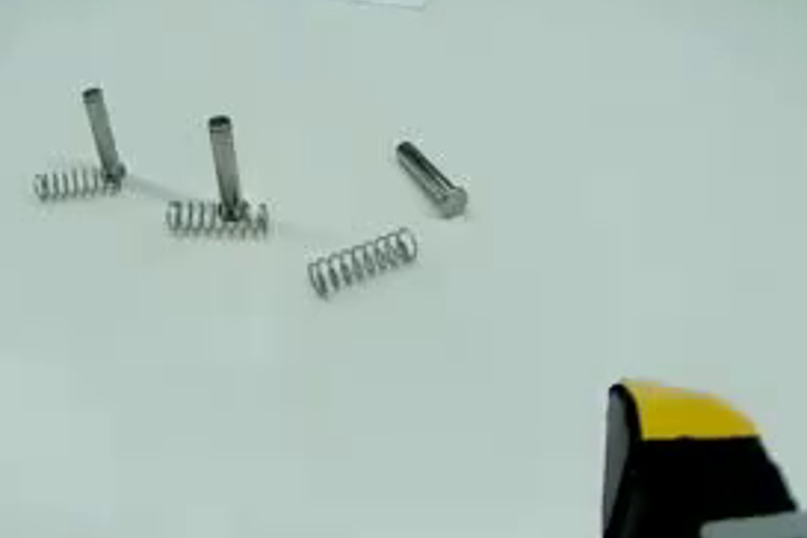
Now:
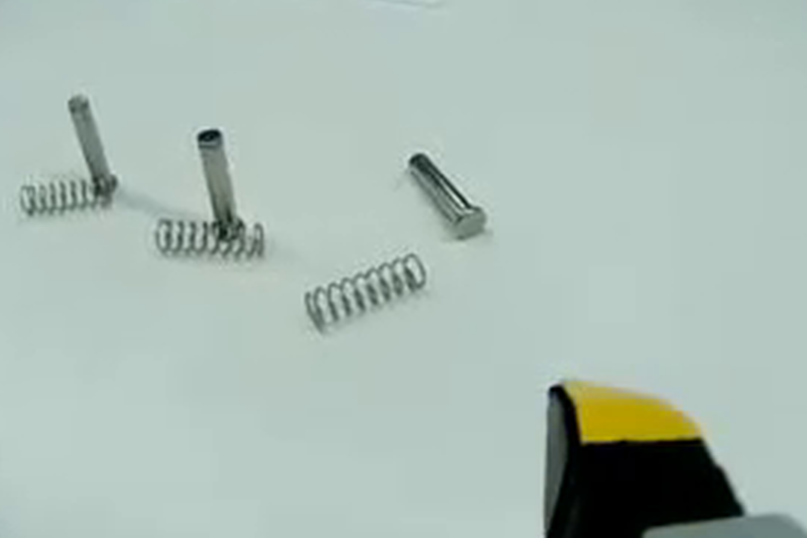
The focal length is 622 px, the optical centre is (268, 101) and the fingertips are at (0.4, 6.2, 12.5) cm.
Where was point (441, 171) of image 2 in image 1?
[426, 158]
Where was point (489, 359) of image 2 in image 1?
[481, 333]
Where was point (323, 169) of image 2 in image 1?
[319, 156]
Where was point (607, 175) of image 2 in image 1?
[582, 162]
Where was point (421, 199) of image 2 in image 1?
[408, 181]
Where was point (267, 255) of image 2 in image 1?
[271, 233]
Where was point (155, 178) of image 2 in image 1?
[161, 165]
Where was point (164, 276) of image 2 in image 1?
[172, 255]
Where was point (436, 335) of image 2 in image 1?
[428, 308]
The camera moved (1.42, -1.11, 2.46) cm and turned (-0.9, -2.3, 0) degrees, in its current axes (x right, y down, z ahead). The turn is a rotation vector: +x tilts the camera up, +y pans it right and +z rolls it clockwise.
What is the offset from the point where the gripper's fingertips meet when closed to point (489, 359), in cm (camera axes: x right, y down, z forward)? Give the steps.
Match in image 1: (481, 333)
Lens distortion: too large to triangulate
Depth by eye ≈ 22.3 cm
Right of the camera ≈ 8.8 cm
Down from the camera ≈ 10.3 cm
Offset = (right, down, depth) - fingertips = (8.8, 10.3, 22.3) - (0.4, 6.2, 12.5) = (8.4, 4.1, 9.8) cm
Is that point where the fingertips would close? no
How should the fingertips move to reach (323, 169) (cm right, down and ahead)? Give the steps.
Match in image 1: (319, 156)
Lens distortion: small
Corrected for the turn = (319, 156) rotated by (0.9, 2.3, 0) degrees = (344, 146)
Parallax in y = 146 - 169 = -23 px
Pixels from centre = 146 - 101 = 45 px
Depth = (focal length × move down - pixels from centre × move ahead) / parallax = (622 × (-1.11) - 45 × 2.46) / (-23) = (-690.42 - 110.7) / (-23) = -801.12 / (-23) = 34.8 cm
Right of the camera = (x - centre x) × depth / focal length = (323 - 268) × 34.8 / 622 = 3.1 cm
Down from the camera = (y - centre y) × depth / focal length = (169 - 101) × 34.8 / 622 = 3.8 cm
Offset = (right, down, depth) - fingertips = (3.1, 3.8, 34.8) - (0.4, 6.2, 12.5) = (2.7, -2.4, 22.3) cm
Is that point where the fingertips would close? no
